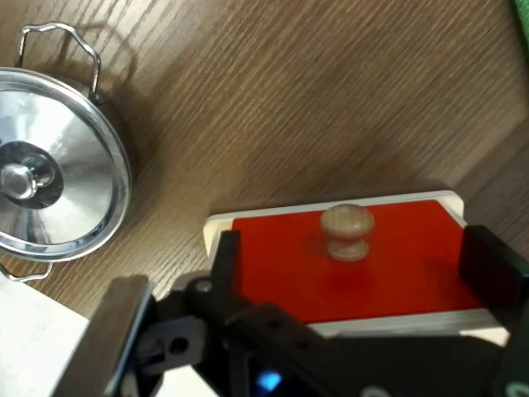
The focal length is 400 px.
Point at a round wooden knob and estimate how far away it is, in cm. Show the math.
Location: (347, 218)
Edge pixels: (347, 204), (347, 261)
Size in pixels = 261 − 204 = 57 px
Real size ≈ 2.6 cm
Depth = focal length × real size / size in pixels = 400 × 2.6 / 57 = 18.2 cm
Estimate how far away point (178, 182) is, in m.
0.23
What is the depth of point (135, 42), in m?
0.20
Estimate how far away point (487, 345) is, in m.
0.09
